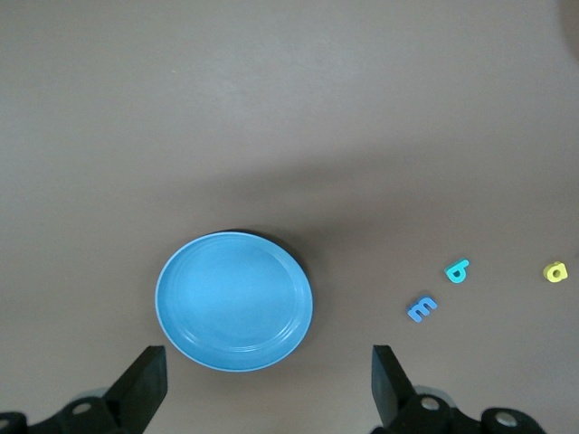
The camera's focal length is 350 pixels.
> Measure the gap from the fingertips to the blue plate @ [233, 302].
~30.8 centimetres
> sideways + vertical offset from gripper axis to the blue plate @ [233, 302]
left by 6.7 centimetres, then down by 7.1 centimetres
